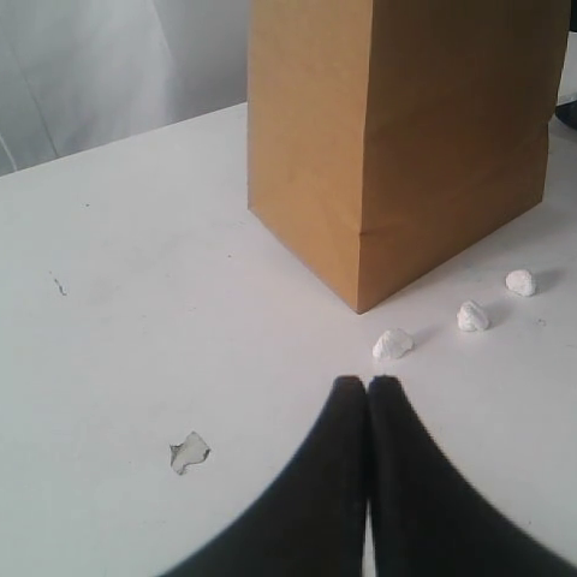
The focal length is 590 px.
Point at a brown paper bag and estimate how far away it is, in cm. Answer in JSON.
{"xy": [400, 113], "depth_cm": 32.0}
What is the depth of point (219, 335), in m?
0.395
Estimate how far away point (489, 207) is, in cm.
44.7
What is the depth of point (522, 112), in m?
0.421
